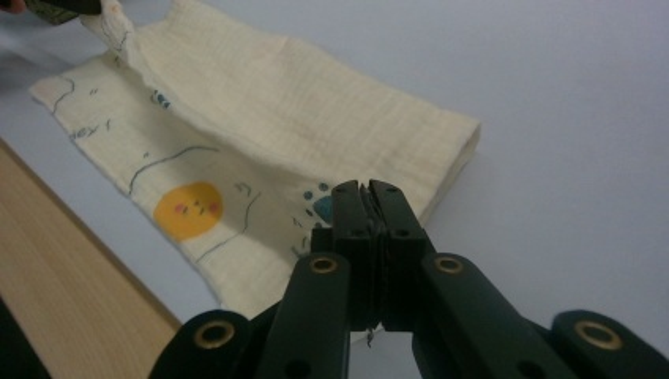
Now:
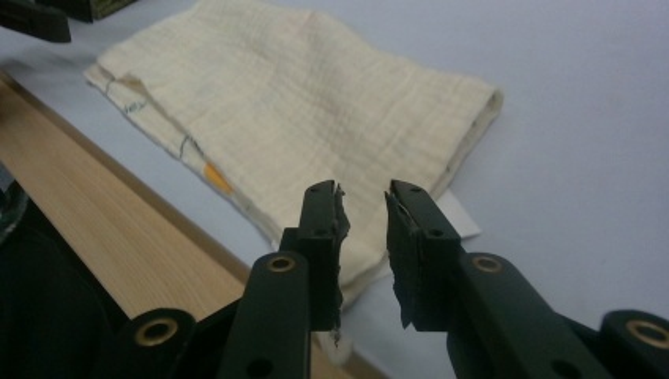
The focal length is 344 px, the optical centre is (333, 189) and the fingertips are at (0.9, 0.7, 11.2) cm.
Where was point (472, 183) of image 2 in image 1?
[450, 225]
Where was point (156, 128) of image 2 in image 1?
[106, 159]
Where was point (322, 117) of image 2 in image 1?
[296, 142]
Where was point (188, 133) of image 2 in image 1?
[141, 165]
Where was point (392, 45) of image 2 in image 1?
[372, 67]
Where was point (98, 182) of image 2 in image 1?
[38, 215]
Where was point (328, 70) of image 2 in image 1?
[303, 95]
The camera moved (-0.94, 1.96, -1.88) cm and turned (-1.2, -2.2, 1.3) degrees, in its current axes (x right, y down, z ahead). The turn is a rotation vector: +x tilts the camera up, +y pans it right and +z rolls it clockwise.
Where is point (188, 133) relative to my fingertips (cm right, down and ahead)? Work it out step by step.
Match in image 1: (141, 165)
Lens distortion: small
With the camera's turn undone = (141, 165) rotated by (1.2, 2.2, -1.3) degrees = (157, 162)
Disparity in x = 157 - 188 = -31 px
Pixels from centre = 157 - 333 = -176 px
Depth = (focal length · move right - pixels from centre · move ahead) / disparity = (344 · (-0.94) - (-176) · (-1.88)) / (-31) = (-323.36 - 330.88) / (-31) = -654.24 / (-31) = 21.1 cm
Right of the camera = (x - centre x) · depth / focal length = (188 - 333) · 21.1 / 344 = -8.9 cm
Down from the camera = (y - centre y) · depth / focal length = (133 - 189) · 21.1 / 344 = -3.4 cm
Offset = (right, down, depth) - fingertips = (-8.9, -3.4, 21.1) - (0.9, 0.7, 11.2) = (-9.8, -4.1, 9.9) cm
If I closed now, would that point be between the fingertips? no
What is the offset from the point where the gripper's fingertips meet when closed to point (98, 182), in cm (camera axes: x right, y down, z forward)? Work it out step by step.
Match in image 1: (38, 215)
Lens distortion: small
With the camera's turn undone = (38, 215) rotated by (1.2, 2.2, -1.3) degrees = (61, 213)
Disparity in x = 61 - 98 = -37 px
Pixels from centre = 61 - 333 = -272 px
Depth = (focal length · move right - pixels from centre · move ahead) / disparity = (344 · (-0.94) - (-272) · (-1.88)) / (-37) = (-323.36 - 511.36) / (-37) = -834.72 / (-37) = 22.6 cm
Right of the camera = (x - centre x) · depth / focal length = (98 - 333) · 22.6 / 344 = -15.4 cm
Down from the camera = (y - centre y) · depth / focal length = (182 - 189) · 22.6 / 344 = -0.5 cm
Offset = (right, down, depth) - fingertips = (-15.4, -0.5, 22.6) - (0.9, 0.7, 11.2) = (-16.3, -1.2, 11.4) cm
If I closed now, would that point be between the fingertips? no
